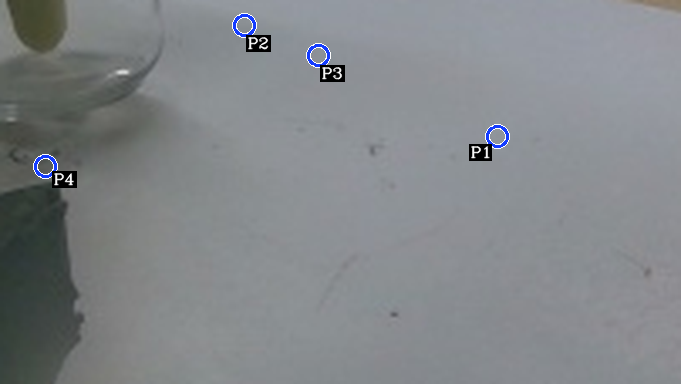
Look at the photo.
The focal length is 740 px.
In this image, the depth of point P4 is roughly 25.9 centimetres.
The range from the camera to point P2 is 37.3 centimetres.
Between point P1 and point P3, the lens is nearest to point P1.
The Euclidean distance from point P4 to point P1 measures 16.6 centimetres.
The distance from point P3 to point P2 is 5.5 centimetres.
